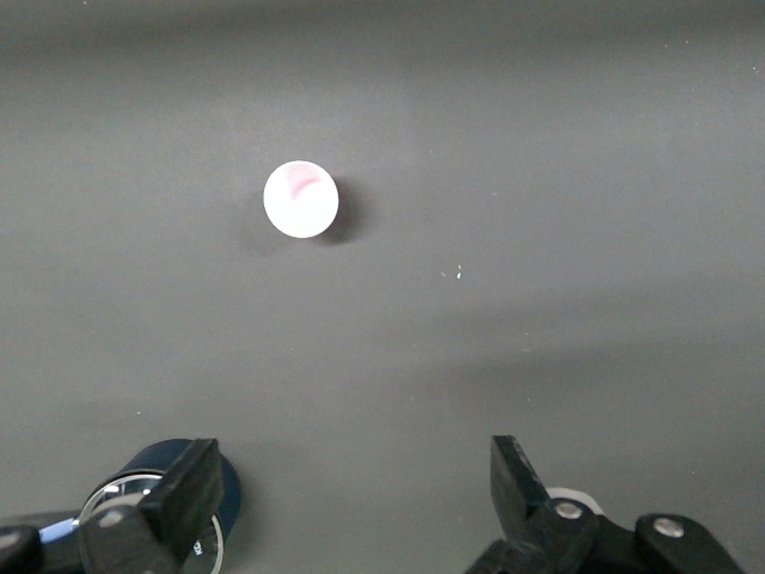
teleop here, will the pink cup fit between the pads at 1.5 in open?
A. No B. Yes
A
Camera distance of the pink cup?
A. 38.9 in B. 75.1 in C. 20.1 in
C
